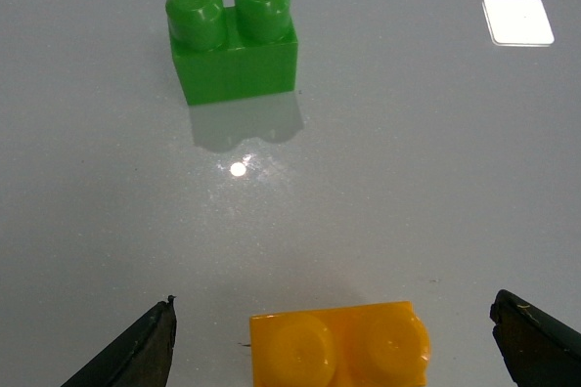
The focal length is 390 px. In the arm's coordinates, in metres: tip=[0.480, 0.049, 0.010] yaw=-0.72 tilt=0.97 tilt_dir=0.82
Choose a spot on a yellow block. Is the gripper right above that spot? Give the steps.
Yellow block: at (339, 352)
Going straight down, the gripper lands at: (309, 316)
Gap right in the picture ≈ 0.012 m
Gap up in the picture ≈ -0.011 m
Picture right, in the arm's axes = (cos(yaw), sin(yaw)) = (cos(-0.72), sin(-0.72)) = (0.752, -0.659)
Picture up, in the arm's axes = (-sin(yaw), cos(yaw)) = (0.659, 0.752)
Move = gap right * picture right + gap up * picture up = 0.012 * (0.752, -0.659) + (-0.011) * (0.659, 0.752) = (0.002, -0.016) m
Goal = tip + move = (0.480, 0.049) + (0.002, -0.016) = (0.482, 0.033) m
Distance to move = sqrt(0.002^2 + (-0.016)^2) = 0.016 m
Lined up (within 0.02 m)? 0.016 < 0.02, so yes
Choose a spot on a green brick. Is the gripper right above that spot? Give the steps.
Green brick: at (233, 41)
Going straight down, the gripper lands at: (309, 316)
Gap right in the picture ≈ -0.036 m
Gap up in the picture ≈ 0.135 m
Picture right, in the arm's axes = (cos(yaw), sin(yaw)) = (cos(-0.72), sin(-0.72)) = (0.752, -0.659)
Picture up, in the arm's axes = (-sin(yaw), cos(yaw)) = (0.659, 0.752)
Move = gap right * picture right + gap up * picture up = -0.036 * (0.752, -0.659) + 0.135 * (0.659, 0.752) = (0.062, 0.125) m
Goal = tip + move = (0.480, 0.049) + (0.062, 0.125) = (0.542, 0.174) m
Distance to move = sqrt(0.062^2 + 0.125^2) = 0.140 m
Lined up (within 0.02 m)? 0.140 >= 0.02, so no
